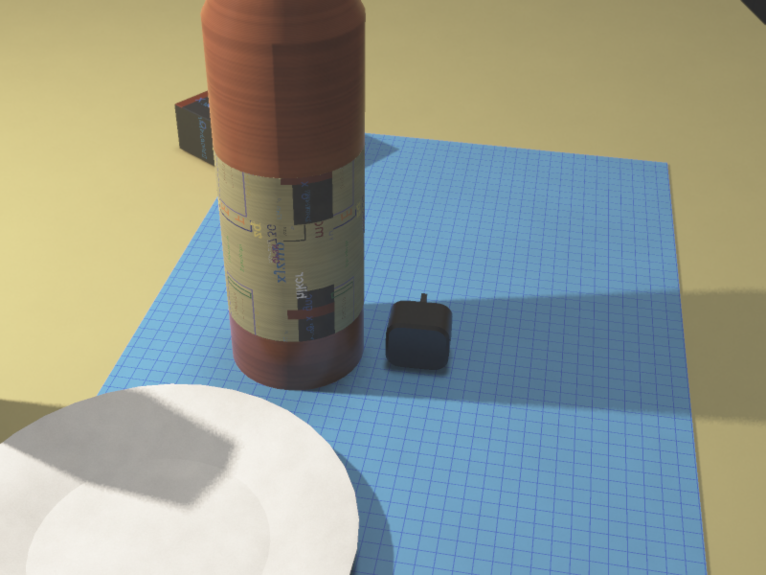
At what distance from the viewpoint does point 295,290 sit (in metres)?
0.595

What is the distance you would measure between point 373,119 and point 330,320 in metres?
0.381

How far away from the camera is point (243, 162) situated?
0.551 metres

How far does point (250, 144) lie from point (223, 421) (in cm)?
16.8

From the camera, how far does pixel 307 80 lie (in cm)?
51.9

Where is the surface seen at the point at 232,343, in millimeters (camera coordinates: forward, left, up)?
(659, 99, -37)

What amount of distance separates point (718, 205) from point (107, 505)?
546mm

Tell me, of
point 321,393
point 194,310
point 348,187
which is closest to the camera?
point 348,187

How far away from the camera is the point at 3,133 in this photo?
36.15 inches

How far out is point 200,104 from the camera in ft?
2.848

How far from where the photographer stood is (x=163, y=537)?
540mm

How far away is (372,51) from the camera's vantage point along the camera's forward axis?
108.1 centimetres

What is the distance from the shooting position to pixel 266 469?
57.5 cm

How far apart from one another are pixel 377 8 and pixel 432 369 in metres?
0.651

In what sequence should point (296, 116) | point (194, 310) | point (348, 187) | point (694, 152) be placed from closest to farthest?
point (296, 116)
point (348, 187)
point (194, 310)
point (694, 152)

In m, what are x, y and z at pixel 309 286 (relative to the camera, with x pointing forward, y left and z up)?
(0.595, 0.043, 0.001)

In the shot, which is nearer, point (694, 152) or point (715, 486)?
point (715, 486)

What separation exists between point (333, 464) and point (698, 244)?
37.8 cm

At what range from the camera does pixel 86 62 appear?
3.432 feet

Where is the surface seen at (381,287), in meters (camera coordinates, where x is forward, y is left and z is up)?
(0.733, 0.001, 0.000)

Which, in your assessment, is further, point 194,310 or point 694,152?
point 694,152

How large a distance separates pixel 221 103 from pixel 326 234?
9.5 cm
